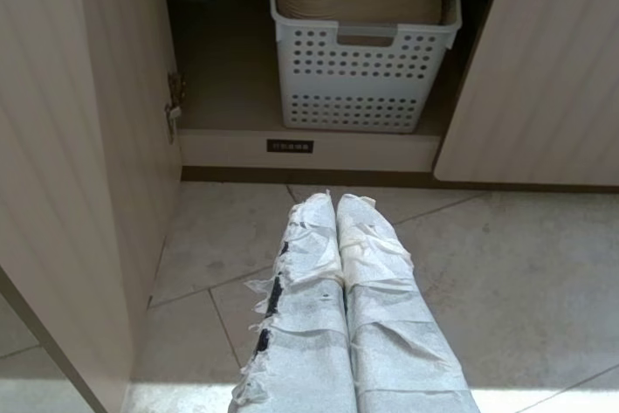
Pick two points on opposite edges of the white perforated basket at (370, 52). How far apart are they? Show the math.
Real size ~ 24.5 cm
Edges: (278, 62), (453, 43)
Size in pixels = sqrt((453 - 278)**2 + (62 - 43)**2) = 176 px
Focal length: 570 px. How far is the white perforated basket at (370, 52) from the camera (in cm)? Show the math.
Depth = focal length * real size / size in pixels = 570 * 24.5 / 176 = 79.3 cm
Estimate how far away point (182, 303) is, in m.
0.832
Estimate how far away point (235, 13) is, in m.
1.102
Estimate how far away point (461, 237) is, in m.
0.909
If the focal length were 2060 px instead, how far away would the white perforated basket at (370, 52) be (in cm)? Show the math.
Depth = focal length * real size / size in pixels = 2060 * 24.5 / 176 = 286.8 cm
